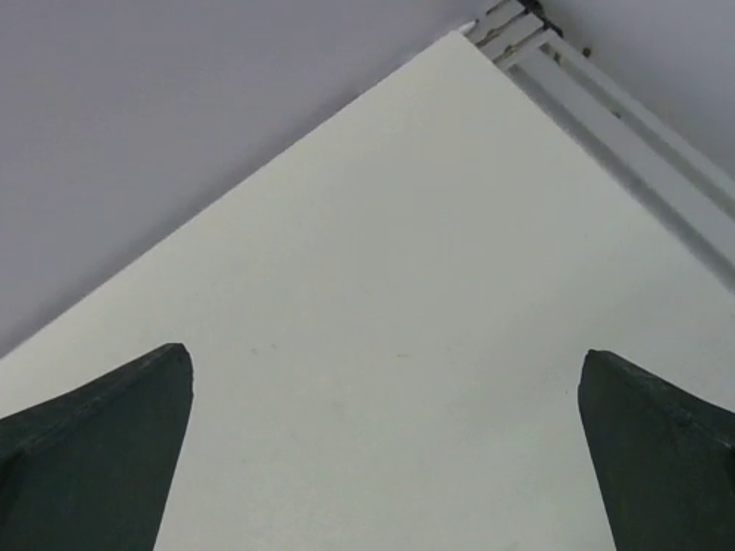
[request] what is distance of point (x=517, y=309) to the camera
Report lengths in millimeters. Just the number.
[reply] 403
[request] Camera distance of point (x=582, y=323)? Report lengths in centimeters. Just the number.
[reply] 38.0
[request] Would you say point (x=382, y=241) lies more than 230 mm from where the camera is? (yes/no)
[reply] Yes
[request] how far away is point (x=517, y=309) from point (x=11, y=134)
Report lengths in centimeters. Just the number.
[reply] 37.5
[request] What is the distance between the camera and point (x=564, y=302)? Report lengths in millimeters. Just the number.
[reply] 391
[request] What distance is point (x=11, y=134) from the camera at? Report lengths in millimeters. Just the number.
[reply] 468
